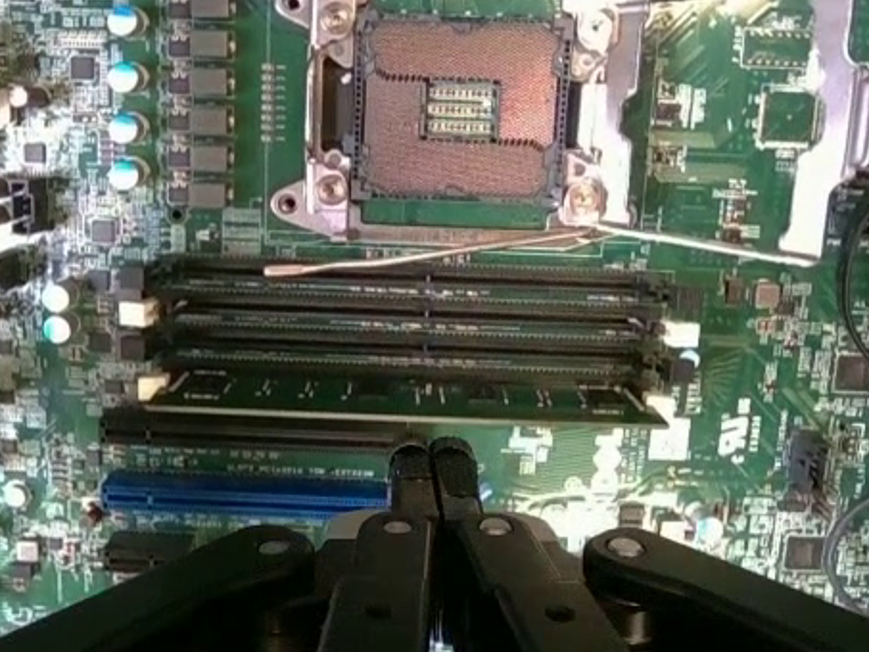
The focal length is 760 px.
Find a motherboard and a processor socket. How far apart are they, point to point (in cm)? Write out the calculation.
Motherboard: pixel (760, 117), depth ≈ 21.0 cm
Processor socket: pixel (459, 104), depth ≈ 21.0 cm
Difference across the image ≈ 8.5 cm
Depth difference = 21.0 - 21.0 = 0.0 cm
Total distance = √(difference across the image² + depth difference²) = √(8.5² + 0.0²) = 8.5 cm
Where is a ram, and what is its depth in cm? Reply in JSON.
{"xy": [403, 394], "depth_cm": 20.7}
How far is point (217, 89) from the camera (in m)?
0.206
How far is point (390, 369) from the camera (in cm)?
22.1
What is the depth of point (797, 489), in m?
0.224
